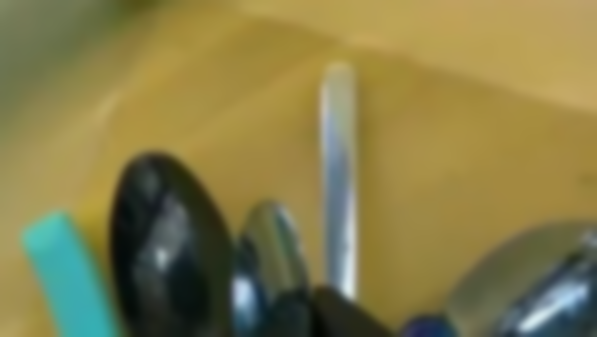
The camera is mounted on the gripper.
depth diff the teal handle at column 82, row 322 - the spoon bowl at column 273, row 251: 3.1 centimeters
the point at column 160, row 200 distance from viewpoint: 15.1 centimeters
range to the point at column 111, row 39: 18.9 centimeters
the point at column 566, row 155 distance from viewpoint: 15.1 centimeters
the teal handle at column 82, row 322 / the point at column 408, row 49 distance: 12.5 centimeters
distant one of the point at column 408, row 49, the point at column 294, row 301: the point at column 408, row 49
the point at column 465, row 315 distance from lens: 13.6 centimeters
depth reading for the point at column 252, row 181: 17.3 centimeters
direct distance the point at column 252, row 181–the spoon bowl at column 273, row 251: 4.7 centimeters
